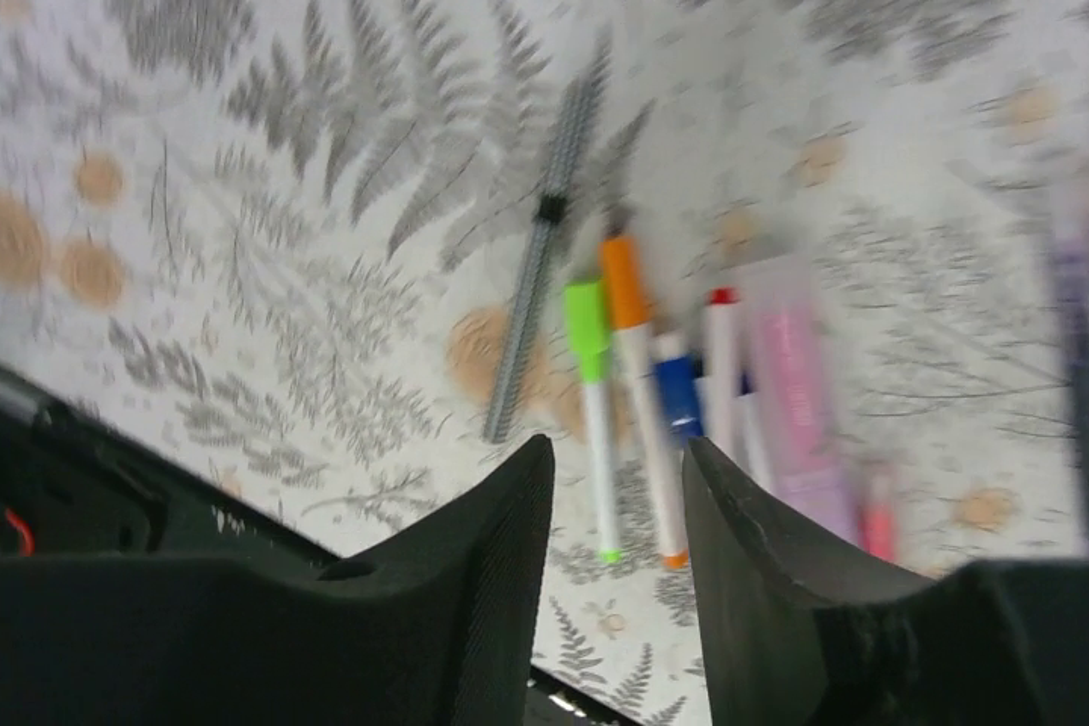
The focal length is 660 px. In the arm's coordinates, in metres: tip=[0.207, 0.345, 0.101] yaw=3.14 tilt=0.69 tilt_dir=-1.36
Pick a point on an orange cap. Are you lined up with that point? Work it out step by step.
Orange cap: pixel (626, 303)
Where the gripper would land if it went straight down: (660, 376)
Offset right in the image ≈ -0.011 m
Offset up in the image ≈ 0.025 m
Image right, in the arm's axes = (cos(yaw), sin(yaw)) = (cos(3.14), sin(3.14)) = (-1.000, 0.002)
Image up, in the arm's axes = (-sin(yaw), cos(yaw)) = (-0.002, -1.000)
Move = offset right × image right + offset up × image up = -0.011 × (-1.000, 0.002) + 0.025 × (-0.002, -1.000) = (0.011, -0.025) m
Target = tip + move = (0.207, 0.345) + (0.011, -0.025) = (0.218, 0.320) m
Length of the move = √(0.011² + (-0.025)²) = 0.027 m
Lined up (within 0.02 m)? 0.027 ≥ 0.02, so no
